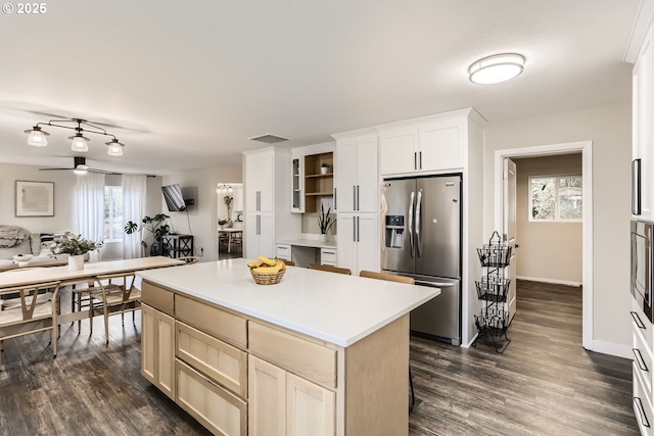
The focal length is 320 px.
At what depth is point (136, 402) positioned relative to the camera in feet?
7.61

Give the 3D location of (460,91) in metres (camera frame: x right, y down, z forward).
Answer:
(1.13, -1.08, 2.74)

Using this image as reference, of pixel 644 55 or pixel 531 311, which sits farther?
pixel 531 311

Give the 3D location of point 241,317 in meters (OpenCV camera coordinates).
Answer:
(-0.45, 0.52, 1.70)

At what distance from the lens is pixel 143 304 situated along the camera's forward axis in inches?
98.4

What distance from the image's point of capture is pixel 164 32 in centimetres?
183

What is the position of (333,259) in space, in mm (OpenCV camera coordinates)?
(91, 574, 4414)

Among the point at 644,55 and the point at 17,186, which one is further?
the point at 17,186

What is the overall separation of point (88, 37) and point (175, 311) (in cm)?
174

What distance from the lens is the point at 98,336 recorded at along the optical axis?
11.7 feet

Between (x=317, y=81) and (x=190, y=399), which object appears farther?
(x=317, y=81)

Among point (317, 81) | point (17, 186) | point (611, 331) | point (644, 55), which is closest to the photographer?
point (644, 55)

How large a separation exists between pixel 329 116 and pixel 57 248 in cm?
324

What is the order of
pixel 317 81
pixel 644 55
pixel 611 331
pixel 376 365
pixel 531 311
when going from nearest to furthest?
pixel 376 365
pixel 644 55
pixel 317 81
pixel 611 331
pixel 531 311

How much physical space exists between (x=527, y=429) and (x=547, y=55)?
2417 millimetres

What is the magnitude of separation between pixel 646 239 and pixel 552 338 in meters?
2.36

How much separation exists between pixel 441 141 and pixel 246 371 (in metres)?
2.87

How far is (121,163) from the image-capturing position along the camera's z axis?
22.9 ft

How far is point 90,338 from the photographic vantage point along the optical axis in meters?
3.50

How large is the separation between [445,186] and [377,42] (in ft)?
6.16

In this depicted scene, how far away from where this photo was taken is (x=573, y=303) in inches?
188

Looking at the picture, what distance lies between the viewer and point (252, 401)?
164 centimetres

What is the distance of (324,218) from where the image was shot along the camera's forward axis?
518cm
